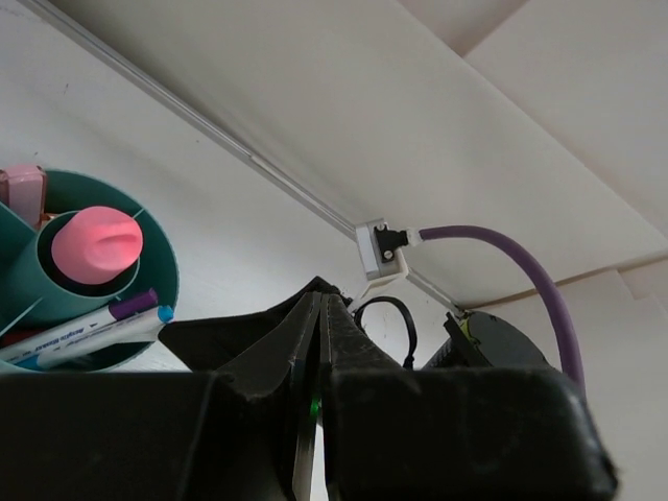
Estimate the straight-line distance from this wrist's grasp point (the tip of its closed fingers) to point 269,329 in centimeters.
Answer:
12.8

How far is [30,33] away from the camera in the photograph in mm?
413

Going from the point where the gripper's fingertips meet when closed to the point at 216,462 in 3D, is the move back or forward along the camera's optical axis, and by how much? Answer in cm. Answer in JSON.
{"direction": "back", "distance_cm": 11.4}

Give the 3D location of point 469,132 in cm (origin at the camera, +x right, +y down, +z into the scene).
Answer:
(17.7, -16.6, 54.3)

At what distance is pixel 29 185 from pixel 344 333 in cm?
25.8

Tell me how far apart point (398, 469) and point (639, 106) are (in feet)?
2.035

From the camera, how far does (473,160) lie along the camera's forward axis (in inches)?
23.04

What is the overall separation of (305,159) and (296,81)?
137 millimetres

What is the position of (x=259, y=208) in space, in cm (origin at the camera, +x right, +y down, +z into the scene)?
(-10.9, -6.8, 57.4)

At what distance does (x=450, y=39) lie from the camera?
451mm

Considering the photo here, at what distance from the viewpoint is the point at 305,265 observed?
23.77 inches

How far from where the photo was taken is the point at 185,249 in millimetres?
457

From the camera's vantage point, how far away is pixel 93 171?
40.9cm

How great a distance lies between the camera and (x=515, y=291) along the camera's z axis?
91.6 cm

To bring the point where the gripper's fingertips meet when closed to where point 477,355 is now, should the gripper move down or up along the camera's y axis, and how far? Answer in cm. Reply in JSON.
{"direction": "down", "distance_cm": 3.2}

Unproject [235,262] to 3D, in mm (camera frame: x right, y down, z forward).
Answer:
(-126, 7, 506)

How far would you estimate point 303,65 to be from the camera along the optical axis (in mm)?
492

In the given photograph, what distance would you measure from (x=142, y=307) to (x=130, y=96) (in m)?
0.313

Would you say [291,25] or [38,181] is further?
[291,25]

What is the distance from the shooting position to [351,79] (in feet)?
1.641

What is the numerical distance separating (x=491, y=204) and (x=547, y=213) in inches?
3.82

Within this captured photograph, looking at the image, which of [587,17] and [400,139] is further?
[400,139]

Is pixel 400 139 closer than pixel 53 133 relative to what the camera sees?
No

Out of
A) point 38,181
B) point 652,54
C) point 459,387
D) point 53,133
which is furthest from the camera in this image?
point 652,54

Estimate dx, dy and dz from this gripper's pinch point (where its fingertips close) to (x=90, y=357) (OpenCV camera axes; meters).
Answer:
(-0.167, 0.055, 0.134)

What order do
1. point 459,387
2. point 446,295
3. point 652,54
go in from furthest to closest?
point 446,295, point 652,54, point 459,387

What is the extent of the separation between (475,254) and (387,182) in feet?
0.891
